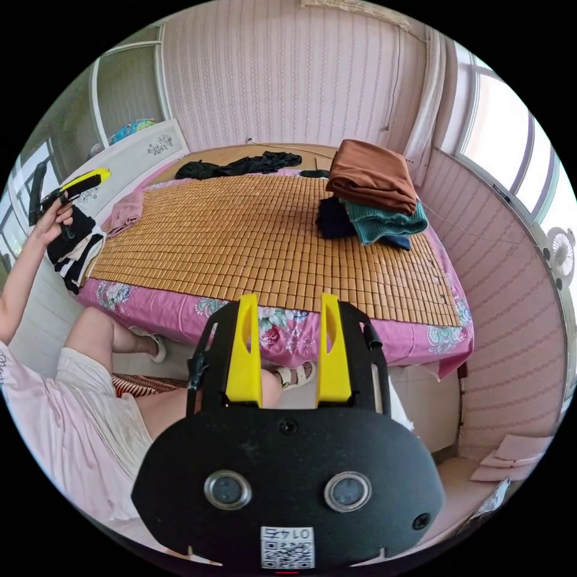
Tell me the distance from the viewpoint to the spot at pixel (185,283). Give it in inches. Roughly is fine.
20
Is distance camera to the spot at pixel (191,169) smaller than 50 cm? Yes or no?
no
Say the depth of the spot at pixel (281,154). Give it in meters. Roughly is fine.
1.03
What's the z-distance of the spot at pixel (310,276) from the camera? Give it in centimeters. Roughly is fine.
51
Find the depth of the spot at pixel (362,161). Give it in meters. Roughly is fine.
0.42
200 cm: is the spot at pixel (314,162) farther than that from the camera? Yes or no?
no
